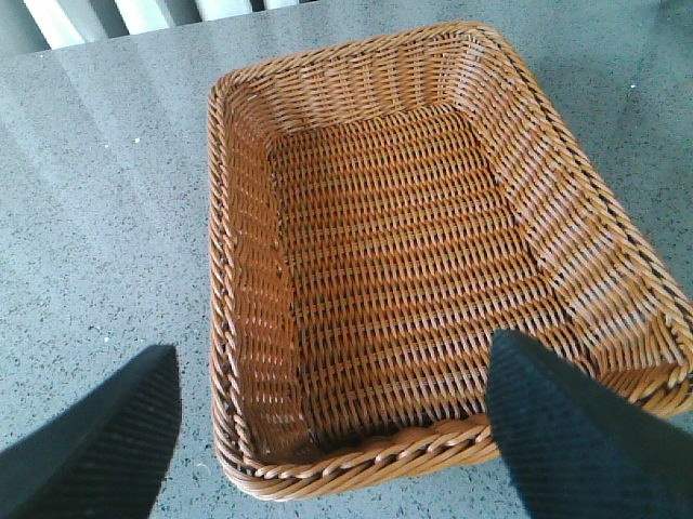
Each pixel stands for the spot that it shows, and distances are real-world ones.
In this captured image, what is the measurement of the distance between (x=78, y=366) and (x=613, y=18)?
0.565 m

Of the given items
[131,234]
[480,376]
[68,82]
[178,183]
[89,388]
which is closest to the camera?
[480,376]

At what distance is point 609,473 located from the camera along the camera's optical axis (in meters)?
0.071

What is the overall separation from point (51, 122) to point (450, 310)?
0.435 meters

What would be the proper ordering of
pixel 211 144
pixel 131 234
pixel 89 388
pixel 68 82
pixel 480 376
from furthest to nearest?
pixel 68 82, pixel 131 234, pixel 211 144, pixel 89 388, pixel 480 376

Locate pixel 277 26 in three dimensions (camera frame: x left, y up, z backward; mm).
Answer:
(77, 231, -590)

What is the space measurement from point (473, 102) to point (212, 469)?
1.082ft

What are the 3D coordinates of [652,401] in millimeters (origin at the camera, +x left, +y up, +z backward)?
(-134, -73, -235)

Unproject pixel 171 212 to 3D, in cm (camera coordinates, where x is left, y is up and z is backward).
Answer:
(14.2, 1.9, -43.2)

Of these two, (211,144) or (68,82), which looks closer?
(211,144)

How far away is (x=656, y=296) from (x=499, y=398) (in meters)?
0.212

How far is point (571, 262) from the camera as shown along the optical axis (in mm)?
325

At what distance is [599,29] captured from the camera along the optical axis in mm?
524

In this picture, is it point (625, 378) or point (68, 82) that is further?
point (68, 82)

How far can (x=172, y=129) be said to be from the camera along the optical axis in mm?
499

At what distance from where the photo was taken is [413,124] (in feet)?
1.455

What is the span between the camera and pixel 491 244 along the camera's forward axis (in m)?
0.363

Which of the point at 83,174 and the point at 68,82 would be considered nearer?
the point at 83,174

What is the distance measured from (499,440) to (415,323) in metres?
0.228

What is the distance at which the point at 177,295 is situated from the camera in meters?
0.381

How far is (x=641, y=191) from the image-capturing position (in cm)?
39.3

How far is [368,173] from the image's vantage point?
0.418 metres

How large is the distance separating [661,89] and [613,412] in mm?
474
